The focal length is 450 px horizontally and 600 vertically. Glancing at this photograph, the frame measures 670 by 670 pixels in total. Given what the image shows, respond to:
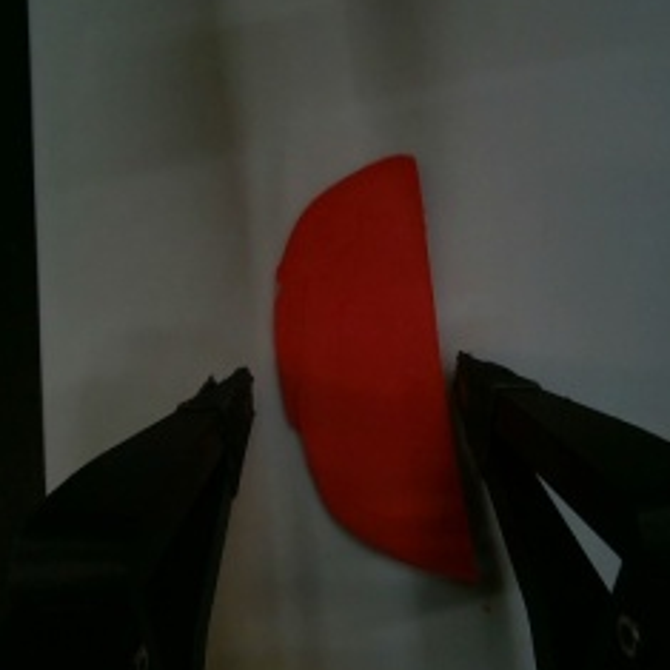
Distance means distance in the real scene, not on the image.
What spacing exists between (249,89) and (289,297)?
0.064m

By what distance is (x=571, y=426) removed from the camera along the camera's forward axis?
0.095m

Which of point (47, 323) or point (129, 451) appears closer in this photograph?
point (129, 451)

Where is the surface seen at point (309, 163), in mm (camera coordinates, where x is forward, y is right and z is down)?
(164, -9, -47)

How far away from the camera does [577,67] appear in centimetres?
16.6

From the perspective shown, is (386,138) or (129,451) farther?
(386,138)

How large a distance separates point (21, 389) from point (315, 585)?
11.7 cm

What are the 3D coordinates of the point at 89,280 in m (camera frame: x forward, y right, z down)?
(0.163, -0.090, -0.015)

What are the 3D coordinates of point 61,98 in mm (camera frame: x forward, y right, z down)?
(172, -107, -69)

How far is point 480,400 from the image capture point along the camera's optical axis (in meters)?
0.128

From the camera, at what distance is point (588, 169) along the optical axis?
161mm

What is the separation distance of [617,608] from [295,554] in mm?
96

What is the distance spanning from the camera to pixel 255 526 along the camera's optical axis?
0.150m

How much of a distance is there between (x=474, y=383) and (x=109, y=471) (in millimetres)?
96

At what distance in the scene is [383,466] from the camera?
149 mm

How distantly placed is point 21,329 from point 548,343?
18.8 centimetres

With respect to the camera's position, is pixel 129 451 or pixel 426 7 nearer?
pixel 129 451

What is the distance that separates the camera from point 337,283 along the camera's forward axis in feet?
0.515

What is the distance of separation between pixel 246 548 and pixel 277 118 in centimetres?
11.6

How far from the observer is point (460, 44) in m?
0.168

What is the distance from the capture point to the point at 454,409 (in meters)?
0.152
